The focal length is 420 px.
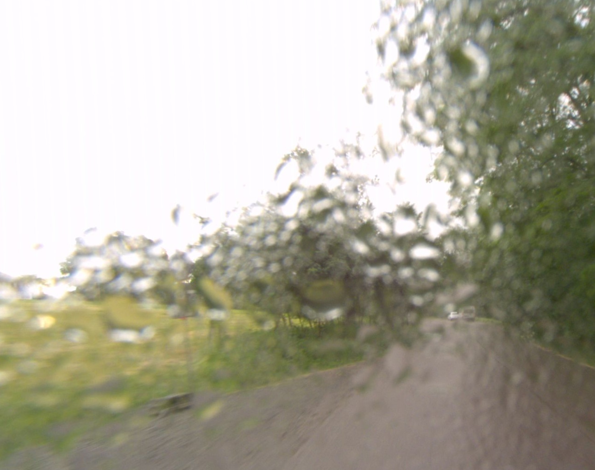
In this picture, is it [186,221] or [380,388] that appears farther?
[186,221]

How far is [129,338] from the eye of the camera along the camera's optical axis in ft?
72.3

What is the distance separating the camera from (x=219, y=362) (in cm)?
1226

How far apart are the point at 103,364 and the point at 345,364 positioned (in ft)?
24.6

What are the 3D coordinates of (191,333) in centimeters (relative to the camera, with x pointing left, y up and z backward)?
(562, -560, -2540)

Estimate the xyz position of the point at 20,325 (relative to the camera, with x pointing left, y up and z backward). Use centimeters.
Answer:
(1397, -509, -2624)

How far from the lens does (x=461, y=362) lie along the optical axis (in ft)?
42.8

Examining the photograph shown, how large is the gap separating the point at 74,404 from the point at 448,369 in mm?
9016

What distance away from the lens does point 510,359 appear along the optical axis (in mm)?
12963

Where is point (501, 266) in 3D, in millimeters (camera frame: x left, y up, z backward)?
(-11024, -1471, -21154)

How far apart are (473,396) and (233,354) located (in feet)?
27.4

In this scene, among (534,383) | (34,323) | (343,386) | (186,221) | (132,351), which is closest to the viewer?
(534,383)

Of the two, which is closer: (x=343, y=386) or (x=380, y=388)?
(x=380, y=388)

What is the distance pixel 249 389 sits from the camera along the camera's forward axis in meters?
11.1

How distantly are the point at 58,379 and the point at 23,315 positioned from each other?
2452 centimetres

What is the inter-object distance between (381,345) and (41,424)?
51.5 ft

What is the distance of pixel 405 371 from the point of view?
1136 centimetres

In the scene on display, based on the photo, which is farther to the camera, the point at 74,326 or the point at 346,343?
the point at 74,326

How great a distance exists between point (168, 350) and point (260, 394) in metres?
8.46

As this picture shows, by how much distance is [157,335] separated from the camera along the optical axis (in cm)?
2463

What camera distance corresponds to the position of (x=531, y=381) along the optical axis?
8688 mm

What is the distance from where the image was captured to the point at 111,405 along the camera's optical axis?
354 inches

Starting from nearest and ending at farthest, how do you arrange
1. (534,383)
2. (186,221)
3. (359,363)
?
(534,383) < (359,363) < (186,221)
